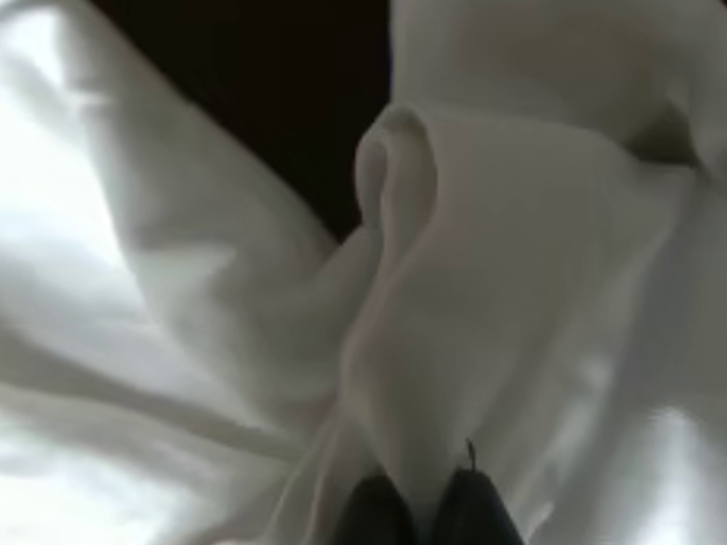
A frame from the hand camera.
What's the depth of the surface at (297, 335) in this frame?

15.4 cm

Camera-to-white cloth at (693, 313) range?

13.6 cm

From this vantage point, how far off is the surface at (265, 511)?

16.2 cm

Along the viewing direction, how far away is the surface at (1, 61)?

14.9 cm

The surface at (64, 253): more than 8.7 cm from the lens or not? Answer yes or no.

Yes

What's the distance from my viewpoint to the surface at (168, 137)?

15.1 cm

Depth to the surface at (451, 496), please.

8.9 cm

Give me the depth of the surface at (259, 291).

15.4 cm

